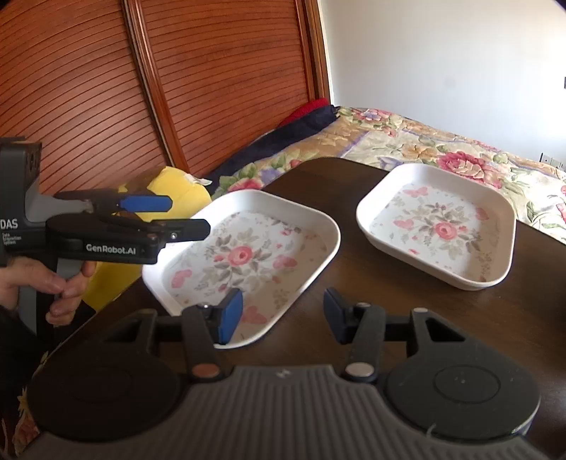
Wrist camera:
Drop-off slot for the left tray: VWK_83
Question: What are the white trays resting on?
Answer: The dark table

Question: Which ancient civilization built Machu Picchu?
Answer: Machu Picchu was built by the Inca civilization.

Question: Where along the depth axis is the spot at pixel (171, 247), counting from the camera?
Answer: 23.6 centimeters

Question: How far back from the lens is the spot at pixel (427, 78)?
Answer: 139.8 centimeters

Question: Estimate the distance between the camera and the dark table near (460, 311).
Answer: 15.5 centimeters

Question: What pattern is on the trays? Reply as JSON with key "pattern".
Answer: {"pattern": "floral"}

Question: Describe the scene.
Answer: Two white trays with floral designs sit on a dark table, with flowery fabric behind them. Black gripper jaws show along the bottom edge, and a hand at the left holds a dark device with blue parts. Reddish-brown slatted wooden panels stand in the background.

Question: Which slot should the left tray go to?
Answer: The left tray should go to slot VWK_83.

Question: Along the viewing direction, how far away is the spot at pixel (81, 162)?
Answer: 51.5 centimeters

